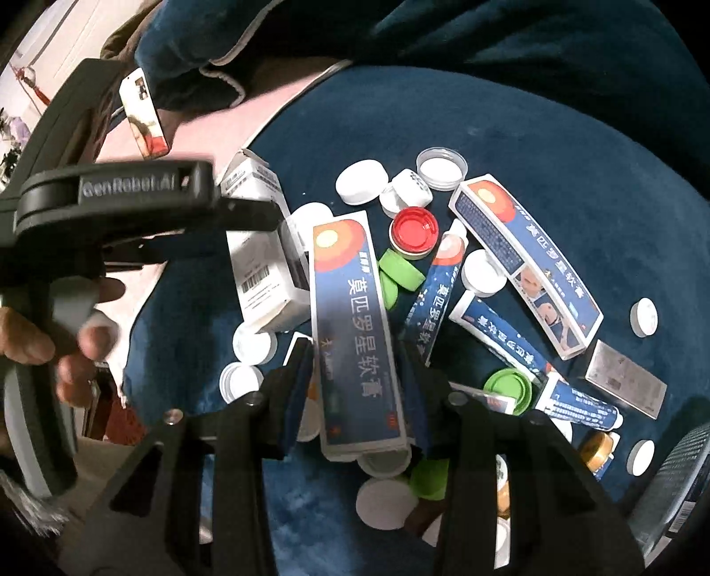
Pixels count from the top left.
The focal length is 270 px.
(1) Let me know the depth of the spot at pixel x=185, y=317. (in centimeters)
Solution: 22.9 centimeters
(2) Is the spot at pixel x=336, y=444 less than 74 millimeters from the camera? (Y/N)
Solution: N
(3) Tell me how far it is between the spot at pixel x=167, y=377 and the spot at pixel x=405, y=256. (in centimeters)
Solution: 24.9 centimeters
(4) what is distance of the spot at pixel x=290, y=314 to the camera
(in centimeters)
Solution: 18.0 centimeters
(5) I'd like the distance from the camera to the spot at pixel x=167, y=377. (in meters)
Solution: 0.216 meters
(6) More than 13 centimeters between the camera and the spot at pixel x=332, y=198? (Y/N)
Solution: Y
